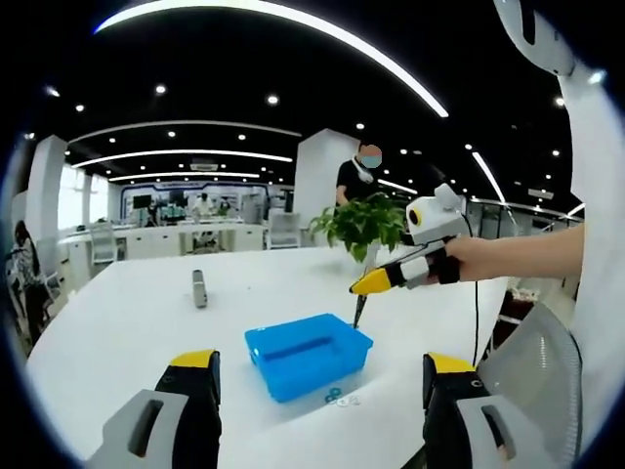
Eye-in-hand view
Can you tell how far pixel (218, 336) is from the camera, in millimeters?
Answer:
Relative to the camera, pixel (218, 336) sits at a depth of 338 mm.
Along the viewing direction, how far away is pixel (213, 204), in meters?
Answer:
In this image, the depth of pixel (213, 204) is roughly 4.592 m.
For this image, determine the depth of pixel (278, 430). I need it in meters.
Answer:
Looking through the camera, pixel (278, 430) is about 0.169 m away.
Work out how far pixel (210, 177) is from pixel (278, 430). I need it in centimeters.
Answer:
As the crow flies, pixel (210, 177) to pixel (278, 430) is 571.2 cm.
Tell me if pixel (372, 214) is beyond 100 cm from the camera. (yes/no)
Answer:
No
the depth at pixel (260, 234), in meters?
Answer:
Pixel (260, 234) lies at roughly 2.718 m from the camera.
